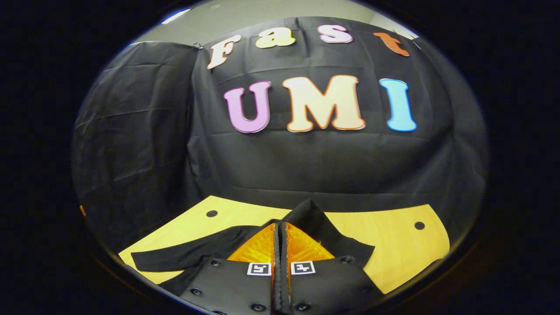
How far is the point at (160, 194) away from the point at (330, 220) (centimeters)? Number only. 108.4
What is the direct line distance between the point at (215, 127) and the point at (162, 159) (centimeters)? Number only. 48.7
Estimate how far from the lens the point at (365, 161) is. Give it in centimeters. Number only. 58.3
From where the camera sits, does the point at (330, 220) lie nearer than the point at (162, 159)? Yes.
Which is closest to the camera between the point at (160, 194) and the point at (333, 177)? point at (333, 177)
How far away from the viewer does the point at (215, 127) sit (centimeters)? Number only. 80.3
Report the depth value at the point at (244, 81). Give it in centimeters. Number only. 65.5
